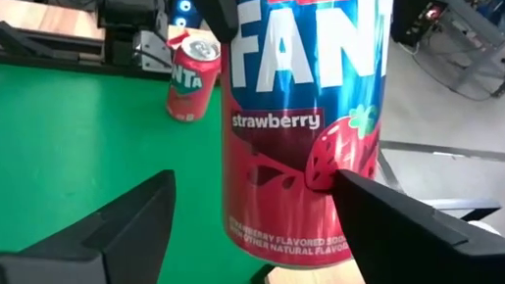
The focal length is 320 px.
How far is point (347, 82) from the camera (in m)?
0.103
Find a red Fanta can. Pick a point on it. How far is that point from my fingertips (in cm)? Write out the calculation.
Where the fingertips would meet: at (262, 186), depth ≈ 10.9 cm
Red Fanta can: at (306, 52), depth ≈ 10.1 cm
Ahead = object depth - fingertip depth = 10.1 - 10.9 = -0.8 cm
Right of the fingertips ≈ 1.3 cm
Down from the fingertips ≈ -4.4 cm
Straight-line distance = √(ahead² + right² + down²) = √((-0.8)² + 1.3² + (-4.4)²) = 4.7 cm
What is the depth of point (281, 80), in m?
0.103
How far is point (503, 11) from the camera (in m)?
2.616
